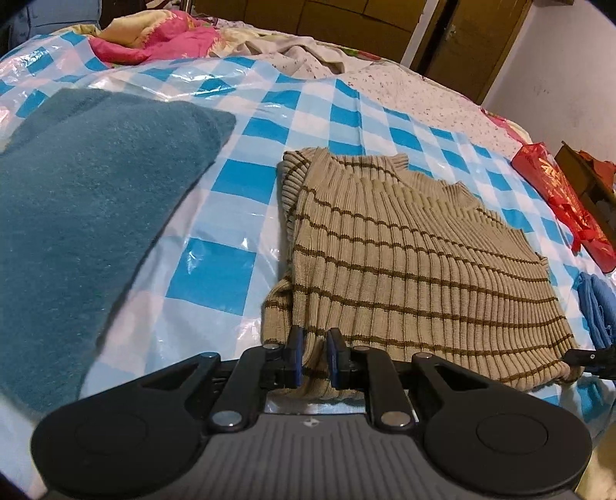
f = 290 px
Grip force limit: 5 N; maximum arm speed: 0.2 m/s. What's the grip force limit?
5 N
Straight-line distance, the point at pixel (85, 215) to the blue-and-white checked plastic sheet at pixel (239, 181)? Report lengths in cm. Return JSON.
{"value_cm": 15.8}
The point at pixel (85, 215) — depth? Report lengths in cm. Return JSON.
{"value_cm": 11.7}
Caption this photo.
A robot gripper faces a striped tan knit garment on a blue-and-white checked sheet.
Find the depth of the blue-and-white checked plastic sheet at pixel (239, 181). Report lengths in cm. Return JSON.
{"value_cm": 25.5}
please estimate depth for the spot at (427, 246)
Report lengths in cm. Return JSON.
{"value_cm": 22.5}
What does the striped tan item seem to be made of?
It seems to be made of ribbed knit fabric.
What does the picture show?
A black gripper is in front of a ribbed tan garment with brown stripes, lying on a checked sheet with other fabrics around it.
